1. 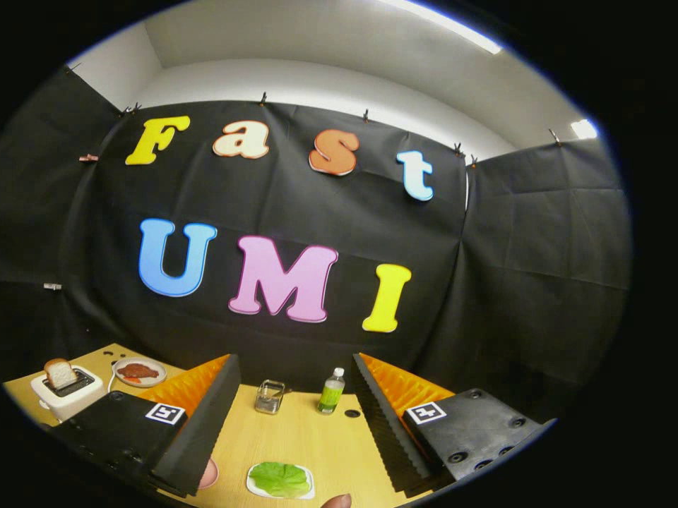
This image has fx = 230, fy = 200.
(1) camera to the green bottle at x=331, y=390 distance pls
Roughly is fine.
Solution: Roughly 571 mm.
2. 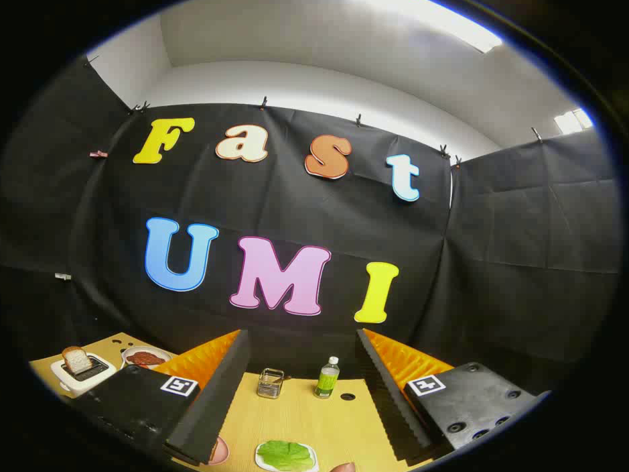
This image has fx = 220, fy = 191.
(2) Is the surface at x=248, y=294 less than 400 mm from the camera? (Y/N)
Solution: N.
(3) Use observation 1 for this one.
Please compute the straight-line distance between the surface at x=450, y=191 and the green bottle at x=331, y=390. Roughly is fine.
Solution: Roughly 1080 mm.
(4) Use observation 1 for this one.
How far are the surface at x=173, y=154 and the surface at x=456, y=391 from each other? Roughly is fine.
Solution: Roughly 1692 mm.
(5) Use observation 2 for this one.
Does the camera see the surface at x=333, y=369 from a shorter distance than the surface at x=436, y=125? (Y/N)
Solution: Y.
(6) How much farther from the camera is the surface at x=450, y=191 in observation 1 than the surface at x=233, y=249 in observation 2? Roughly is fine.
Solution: 235 mm.
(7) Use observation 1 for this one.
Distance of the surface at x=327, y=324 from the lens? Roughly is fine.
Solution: Roughly 801 mm.
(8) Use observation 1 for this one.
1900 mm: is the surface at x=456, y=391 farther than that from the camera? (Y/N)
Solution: N.
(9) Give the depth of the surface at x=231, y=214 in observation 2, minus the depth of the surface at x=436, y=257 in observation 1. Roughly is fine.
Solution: -147 mm.
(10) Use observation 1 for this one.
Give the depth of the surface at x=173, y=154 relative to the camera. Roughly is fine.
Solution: Roughly 700 mm.
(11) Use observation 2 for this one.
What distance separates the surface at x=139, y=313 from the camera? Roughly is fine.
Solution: Roughly 666 mm.
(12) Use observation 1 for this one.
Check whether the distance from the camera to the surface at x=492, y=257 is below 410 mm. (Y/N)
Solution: N.
